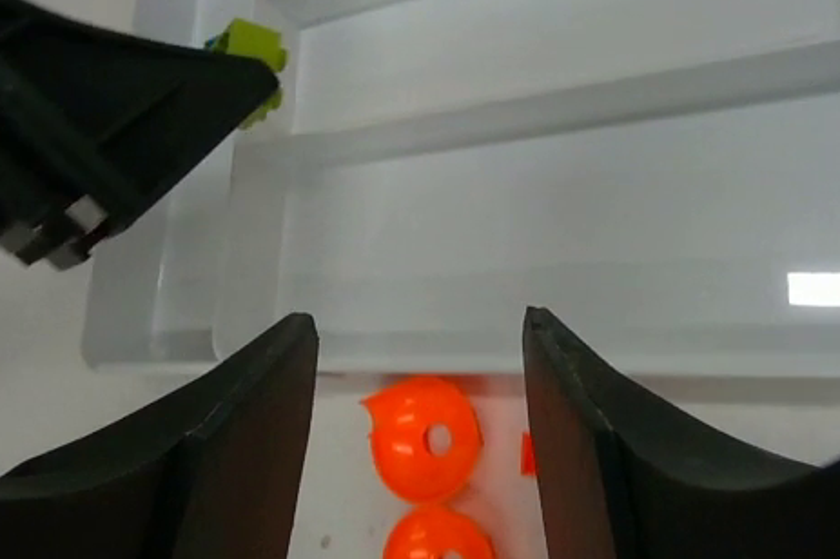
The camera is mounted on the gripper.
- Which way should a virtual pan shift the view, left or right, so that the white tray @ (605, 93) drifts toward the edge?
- Left.
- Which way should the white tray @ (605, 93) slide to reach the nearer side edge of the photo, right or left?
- Right.
